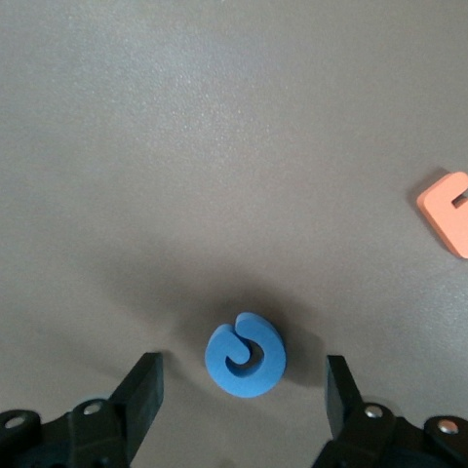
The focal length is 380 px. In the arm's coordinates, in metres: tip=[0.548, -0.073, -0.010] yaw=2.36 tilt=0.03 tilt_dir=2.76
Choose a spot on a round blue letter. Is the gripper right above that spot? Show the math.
Round blue letter: pixel (245, 356)
Going straight down, the gripper lands at: (243, 381)
Offset right in the picture ≈ 0.001 m
Offset up in the picture ≈ 0.016 m
Picture right, in the arm's axes = (cos(yaw), sin(yaw)) = (cos(2.36), sin(2.36)) = (-0.710, 0.704)
Picture up, in the arm's axes = (-sin(yaw), cos(yaw)) = (-0.704, -0.710)
Move = offset right × picture right + offset up × picture up = 0.001 × (-0.710, 0.704) + 0.016 × (-0.704, -0.710) = (-0.012, -0.011) m
Target = tip + move = (0.548, -0.073) + (-0.012, -0.011) = (0.536, -0.084) m
Length of the move = √((-0.012)² + (-0.011)²) = 0.016 m
Lined up (within 0.02 m)? 0.016 < 0.02, so yes
